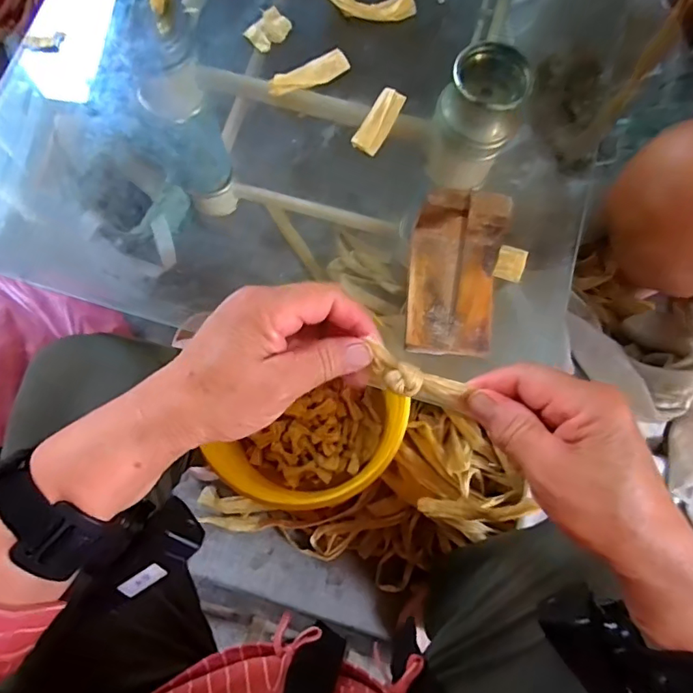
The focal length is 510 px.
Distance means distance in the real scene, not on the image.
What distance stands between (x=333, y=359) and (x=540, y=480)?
0.11m

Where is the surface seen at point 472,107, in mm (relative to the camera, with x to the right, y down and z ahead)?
(115, -219, 470)

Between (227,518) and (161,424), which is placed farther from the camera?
(227,518)

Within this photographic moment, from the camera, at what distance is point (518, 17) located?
2.493ft

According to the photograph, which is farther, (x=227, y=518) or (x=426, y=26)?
(x=227, y=518)

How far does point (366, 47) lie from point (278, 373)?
13.55 inches

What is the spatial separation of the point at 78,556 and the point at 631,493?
0.26 meters

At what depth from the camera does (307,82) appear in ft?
1.42

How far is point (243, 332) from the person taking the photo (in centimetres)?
24.7

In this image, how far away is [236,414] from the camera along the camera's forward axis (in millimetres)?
244

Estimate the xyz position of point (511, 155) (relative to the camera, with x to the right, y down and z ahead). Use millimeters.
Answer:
(233, -269, 724)

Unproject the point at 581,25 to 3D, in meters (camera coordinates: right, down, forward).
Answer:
(0.381, -0.520, 0.830)

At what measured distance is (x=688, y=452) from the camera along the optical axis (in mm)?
703

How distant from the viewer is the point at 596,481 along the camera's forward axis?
0.23 m

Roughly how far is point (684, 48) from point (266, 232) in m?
0.69

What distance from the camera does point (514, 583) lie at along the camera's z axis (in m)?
0.39

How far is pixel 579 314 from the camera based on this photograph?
30.31 inches

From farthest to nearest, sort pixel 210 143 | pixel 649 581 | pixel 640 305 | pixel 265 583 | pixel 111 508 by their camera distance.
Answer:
pixel 640 305 → pixel 265 583 → pixel 210 143 → pixel 111 508 → pixel 649 581

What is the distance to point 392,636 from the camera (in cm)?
75.3

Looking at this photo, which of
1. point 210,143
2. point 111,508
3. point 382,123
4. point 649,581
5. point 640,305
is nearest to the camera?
point 649,581

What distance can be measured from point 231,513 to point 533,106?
0.85m

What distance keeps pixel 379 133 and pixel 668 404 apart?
51.6cm

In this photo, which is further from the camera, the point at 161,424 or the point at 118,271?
the point at 118,271
